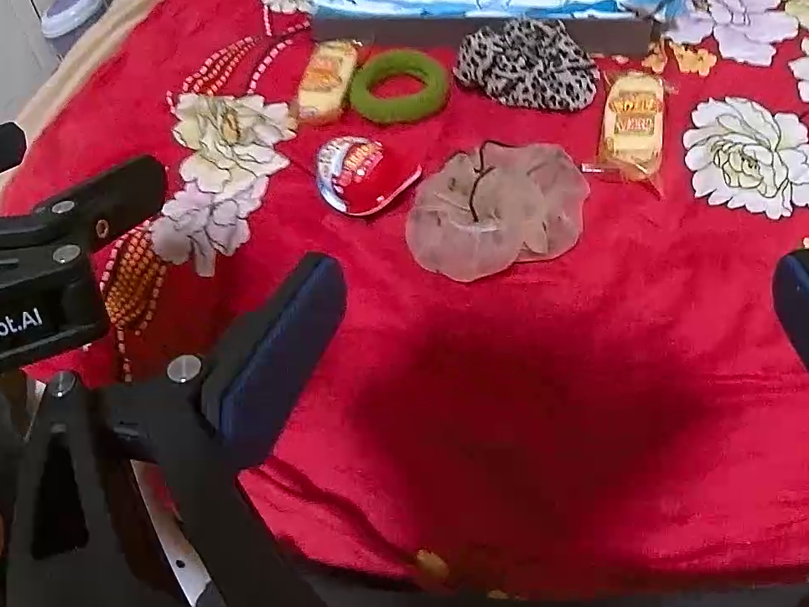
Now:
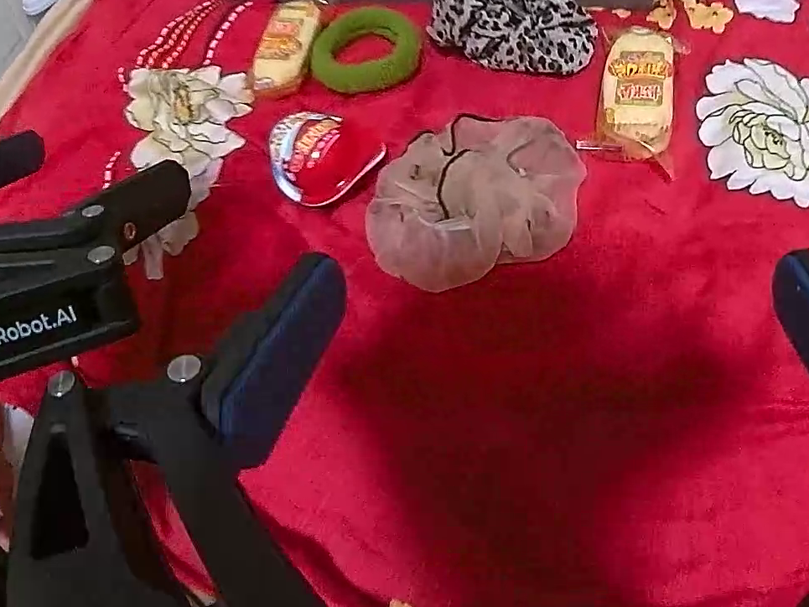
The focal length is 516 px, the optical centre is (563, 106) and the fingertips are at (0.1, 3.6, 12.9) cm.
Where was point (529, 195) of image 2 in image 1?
[544, 203]
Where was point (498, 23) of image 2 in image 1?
[515, 67]
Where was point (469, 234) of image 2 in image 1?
[495, 234]
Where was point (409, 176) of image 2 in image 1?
[447, 187]
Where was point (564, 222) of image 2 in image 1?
[573, 227]
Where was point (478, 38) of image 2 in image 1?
[498, 79]
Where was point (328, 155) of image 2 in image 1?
[372, 172]
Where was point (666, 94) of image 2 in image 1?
[657, 126]
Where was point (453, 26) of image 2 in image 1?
[477, 68]
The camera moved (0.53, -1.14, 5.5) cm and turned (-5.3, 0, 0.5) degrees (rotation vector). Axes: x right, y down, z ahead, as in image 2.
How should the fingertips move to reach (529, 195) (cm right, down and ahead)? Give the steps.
Same point in image 1: (544, 203)
Lens distortion: small
Corrected for the turn = (544, 203) rotated by (5.3, 0, -0.5) degrees = (545, 154)
Shift in y = 154 - 195 = -41 px
Pixels from centre = 154 - 106 = 48 px
Depth = (focal length * move down - pixels from centre * move ahead) / shift = (516 * (-1.14) - 48 * 5.5) / (-41) = (-588.24 - 264) / (-41) = -852.24 / (-41) = 20.8 cm
Right of the camera = (x - centre x) * depth / focal length = (529 - 563) * 20.8 / 516 = -1.4 cm
Down from the camera = (y - centre y) * depth / focal length = (195 - 106) * 20.8 / 516 = 3.6 cm
From the fingertips = (right, down, depth) - fingertips = (-1.4, 3.6, 20.8) - (0.1, 3.6, 12.9) = (-1.5, 0.0, 7.9) cm
If I closed now, would that point be between the fingertips? no
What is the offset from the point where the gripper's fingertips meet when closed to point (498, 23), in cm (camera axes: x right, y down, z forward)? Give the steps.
Same point in image 1: (515, 67)
Lens distortion: too large to triangulate
Depth by eye ≈ 30.8 cm
Right of the camera = (x - centre x) * depth / focal length = (498 - 563) * 30.8 / 516 = -3.9 cm
Down from the camera = (y - centre y) * depth / focal length = (23 - 106) * 30.8 / 516 = -5.0 cm
From the fingertips = (right, down, depth) - fingertips = (-3.9, -5.0, 30.8) - (0.1, 3.6, 12.9) = (-4.0, -8.6, 17.9) cm
If I closed now, would that point be between the fingertips? no
